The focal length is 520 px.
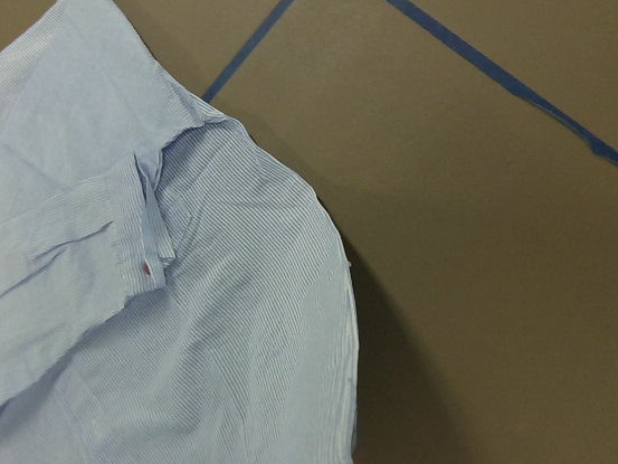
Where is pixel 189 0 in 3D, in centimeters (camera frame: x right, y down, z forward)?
(-10.7, -20.7, 45.6)

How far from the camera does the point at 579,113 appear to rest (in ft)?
1.10

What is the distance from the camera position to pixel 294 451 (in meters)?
0.24

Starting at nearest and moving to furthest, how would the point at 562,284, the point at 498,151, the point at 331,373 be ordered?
the point at 331,373 < the point at 562,284 < the point at 498,151

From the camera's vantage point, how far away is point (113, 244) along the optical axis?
440 millimetres

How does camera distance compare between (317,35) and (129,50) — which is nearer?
(317,35)

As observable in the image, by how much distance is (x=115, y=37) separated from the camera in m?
0.46

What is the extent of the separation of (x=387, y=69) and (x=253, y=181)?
0.13 meters

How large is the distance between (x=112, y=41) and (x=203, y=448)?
1.174 ft

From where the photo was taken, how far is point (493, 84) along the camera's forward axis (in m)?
0.36

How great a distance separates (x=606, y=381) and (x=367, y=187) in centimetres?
19.4

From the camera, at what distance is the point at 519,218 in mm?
340

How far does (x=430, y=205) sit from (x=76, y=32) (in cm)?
37.5

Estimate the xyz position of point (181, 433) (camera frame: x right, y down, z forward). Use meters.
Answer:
(-0.097, 0.154, 0.398)

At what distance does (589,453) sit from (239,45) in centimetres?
38.6

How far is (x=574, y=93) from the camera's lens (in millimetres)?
337

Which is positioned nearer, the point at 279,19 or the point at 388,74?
the point at 388,74

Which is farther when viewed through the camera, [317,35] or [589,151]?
[317,35]

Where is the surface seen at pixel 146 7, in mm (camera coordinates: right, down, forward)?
(-150, -208, 472)

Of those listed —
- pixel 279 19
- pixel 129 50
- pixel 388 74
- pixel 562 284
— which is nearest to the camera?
pixel 562 284

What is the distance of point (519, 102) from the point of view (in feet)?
1.15

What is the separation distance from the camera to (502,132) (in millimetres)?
350

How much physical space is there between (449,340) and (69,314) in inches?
12.60
